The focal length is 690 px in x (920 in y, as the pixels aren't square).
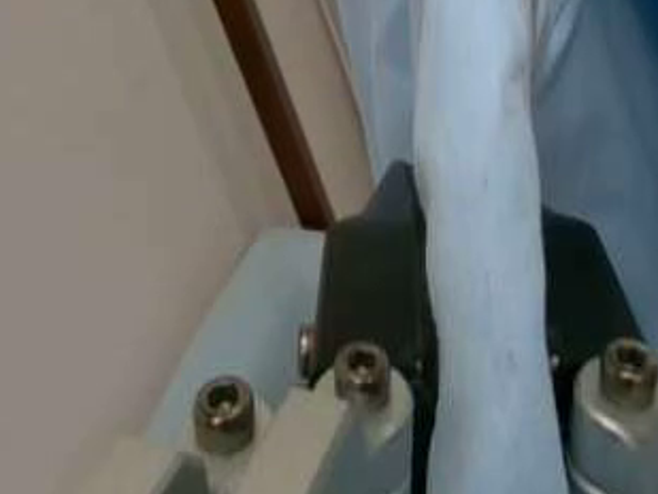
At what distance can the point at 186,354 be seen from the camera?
0.777 m

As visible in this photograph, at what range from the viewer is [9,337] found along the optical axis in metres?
0.585

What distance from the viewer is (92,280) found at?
2.208ft

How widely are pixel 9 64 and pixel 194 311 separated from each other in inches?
11.33

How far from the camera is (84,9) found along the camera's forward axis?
70.5cm

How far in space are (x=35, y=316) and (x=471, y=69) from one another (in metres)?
0.567

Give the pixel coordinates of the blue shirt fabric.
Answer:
(482, 341)

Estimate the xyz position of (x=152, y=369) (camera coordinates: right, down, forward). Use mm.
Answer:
(-181, 95, 734)

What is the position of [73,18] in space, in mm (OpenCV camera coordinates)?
(-250, -169, 692)

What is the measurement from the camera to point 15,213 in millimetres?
604

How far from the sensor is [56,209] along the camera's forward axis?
64.3cm

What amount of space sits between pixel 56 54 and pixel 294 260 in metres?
0.333

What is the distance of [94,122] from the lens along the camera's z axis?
0.695m

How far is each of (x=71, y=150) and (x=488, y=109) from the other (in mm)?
613

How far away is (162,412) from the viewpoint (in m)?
0.732
